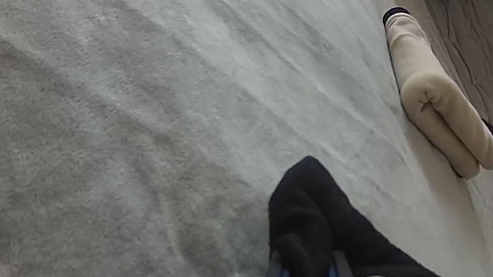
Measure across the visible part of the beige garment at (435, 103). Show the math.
Real size ~ 22.5 cm
Endpoints: (385, 27), (479, 169)
Size in the image = sqrt((479 - 385)**2 + (169 - 27)**2) = 170 px
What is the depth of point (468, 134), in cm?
51.1
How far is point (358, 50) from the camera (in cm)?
41.9
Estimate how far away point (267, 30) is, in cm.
27.6
